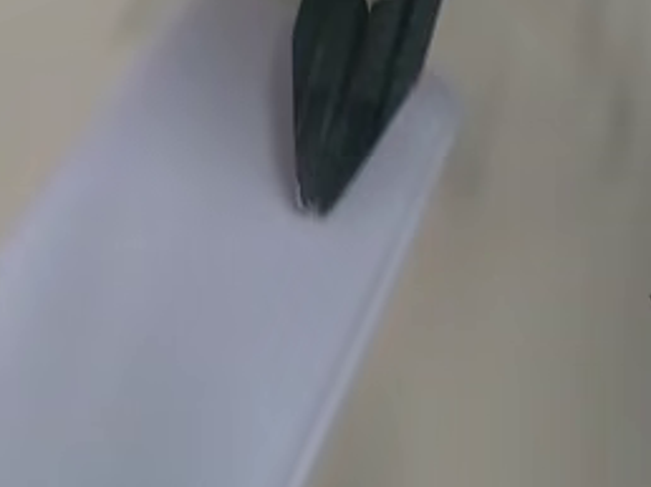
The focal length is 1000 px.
estimated depth of the point at (435,304):
0.259 metres
camera depth of the point at (465,182):
0.281 metres
line length the point at (177,195) to the point at (223,82):
0.042 metres
camera-to-point at (177,195) distance:
0.263 metres
the point at (452,187) to the point at (435,304) straight line:
0.038 metres
